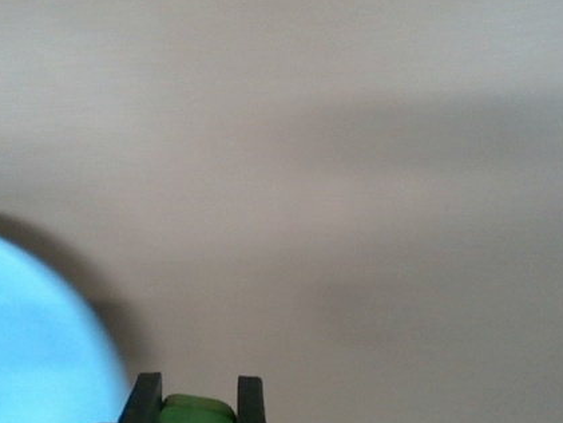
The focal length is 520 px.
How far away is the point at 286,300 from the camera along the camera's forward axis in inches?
10.36

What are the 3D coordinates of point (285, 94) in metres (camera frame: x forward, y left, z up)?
(0.243, -0.001, 0.054)

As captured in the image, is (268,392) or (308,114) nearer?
(308,114)

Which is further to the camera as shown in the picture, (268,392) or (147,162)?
(268,392)

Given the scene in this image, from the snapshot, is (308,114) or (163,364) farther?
(163,364)

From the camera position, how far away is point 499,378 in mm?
278

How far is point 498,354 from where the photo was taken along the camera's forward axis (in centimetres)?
27.5

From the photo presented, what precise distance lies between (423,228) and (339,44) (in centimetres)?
9.6

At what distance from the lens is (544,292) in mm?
269

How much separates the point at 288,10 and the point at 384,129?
7.0 cm

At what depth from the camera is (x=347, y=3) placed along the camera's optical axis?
0.24 metres

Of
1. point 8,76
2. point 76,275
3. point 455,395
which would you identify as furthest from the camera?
point 455,395

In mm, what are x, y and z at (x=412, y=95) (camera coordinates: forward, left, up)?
(246, -59, 53)

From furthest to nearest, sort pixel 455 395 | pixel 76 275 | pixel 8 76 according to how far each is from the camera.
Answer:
pixel 455 395
pixel 76 275
pixel 8 76

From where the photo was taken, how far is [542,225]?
0.26 meters

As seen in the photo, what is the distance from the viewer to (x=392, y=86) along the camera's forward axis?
0.24 m

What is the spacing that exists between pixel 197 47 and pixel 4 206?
0.12 meters

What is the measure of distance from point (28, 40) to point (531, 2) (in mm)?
227

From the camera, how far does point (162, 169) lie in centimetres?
24.7

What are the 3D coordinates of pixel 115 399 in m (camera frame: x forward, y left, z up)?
(0.243, 0.081, -0.092)

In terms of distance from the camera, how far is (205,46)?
23.7 centimetres

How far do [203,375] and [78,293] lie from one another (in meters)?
0.08

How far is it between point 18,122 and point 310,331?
0.584ft
